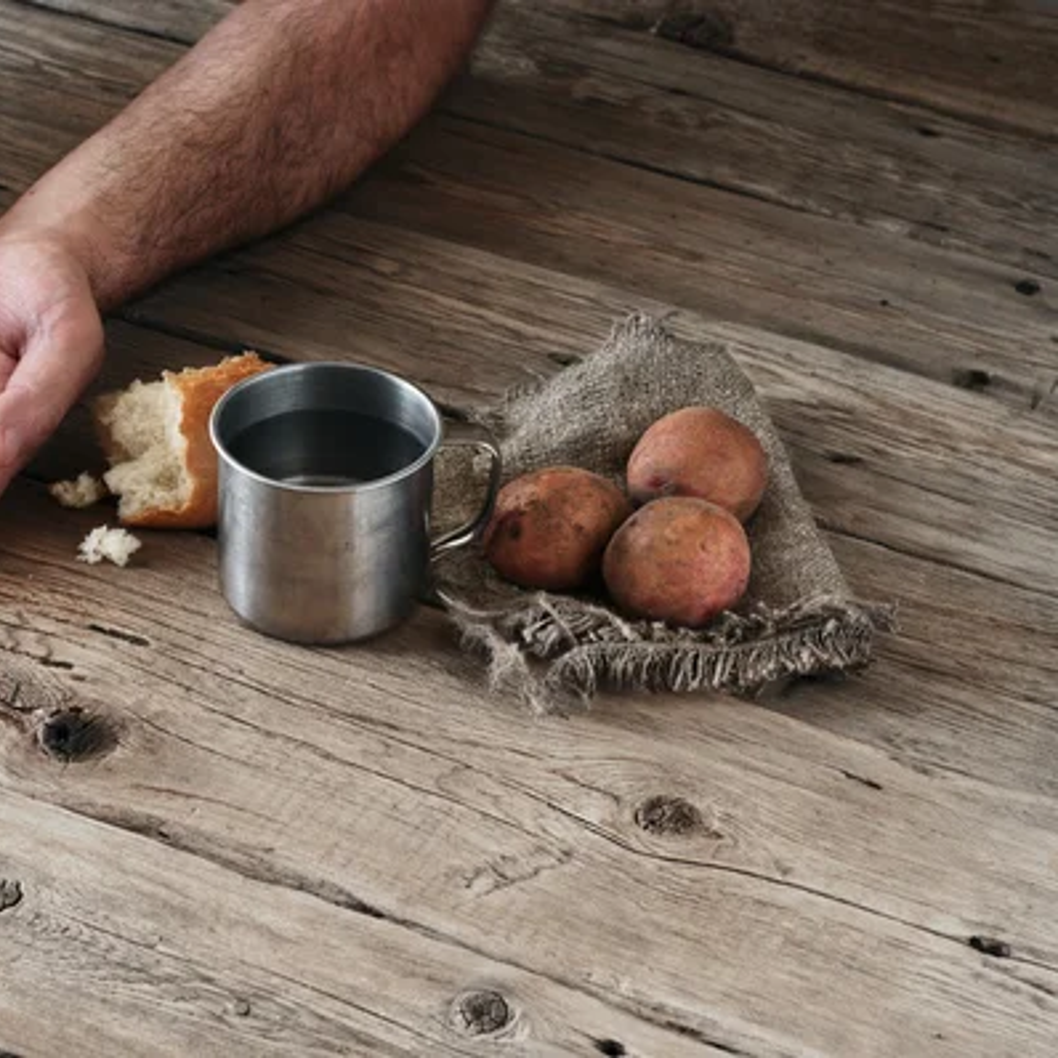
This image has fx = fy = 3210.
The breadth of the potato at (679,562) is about 0.06m.
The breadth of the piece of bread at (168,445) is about 0.07m.
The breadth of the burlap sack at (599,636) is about 0.17m.
